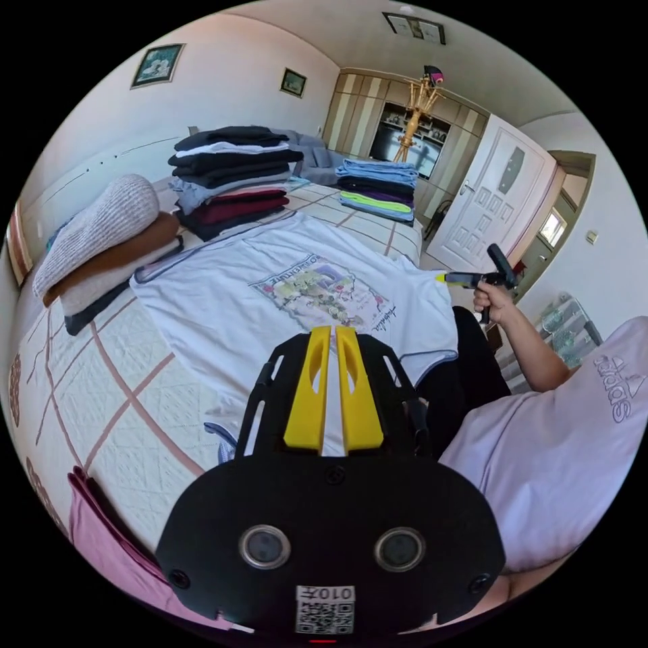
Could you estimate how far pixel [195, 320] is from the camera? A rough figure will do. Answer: It's about 0.35 m away.
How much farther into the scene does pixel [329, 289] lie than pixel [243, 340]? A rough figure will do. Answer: Around 0.13 m deeper.
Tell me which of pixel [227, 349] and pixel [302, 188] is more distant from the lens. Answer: Looks like pixel [302, 188].
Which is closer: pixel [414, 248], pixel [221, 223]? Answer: That's pixel [221, 223].
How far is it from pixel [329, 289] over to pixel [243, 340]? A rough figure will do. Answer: Roughly 0.25 m in a straight line.
